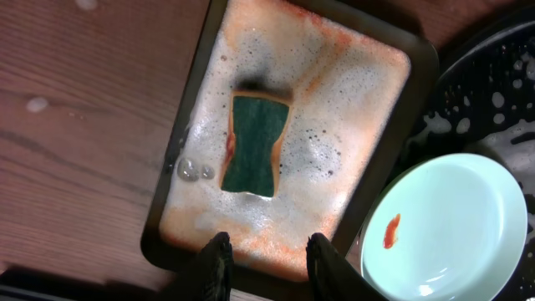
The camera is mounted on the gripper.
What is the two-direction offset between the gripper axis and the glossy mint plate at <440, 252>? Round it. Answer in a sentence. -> To line the gripper up with the glossy mint plate at <440, 252> in its own frame, it should move 18 centimeters to the right and 15 centimeters down.
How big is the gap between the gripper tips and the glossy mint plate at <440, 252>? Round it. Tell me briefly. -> About 27 centimeters from the glossy mint plate at <440, 252>.
